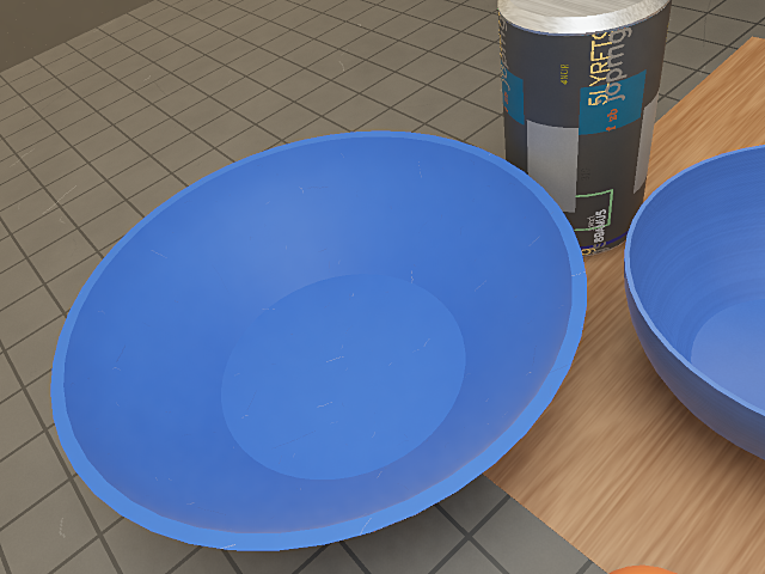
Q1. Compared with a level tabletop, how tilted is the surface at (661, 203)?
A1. 84 deg

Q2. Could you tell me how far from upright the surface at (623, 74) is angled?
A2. 0 deg

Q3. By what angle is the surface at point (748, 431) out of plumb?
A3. 11 deg

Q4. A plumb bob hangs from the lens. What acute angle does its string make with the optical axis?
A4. 45 deg

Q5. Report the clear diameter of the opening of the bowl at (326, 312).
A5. 20.2 centimetres

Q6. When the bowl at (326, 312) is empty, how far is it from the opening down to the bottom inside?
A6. 5.4 centimetres

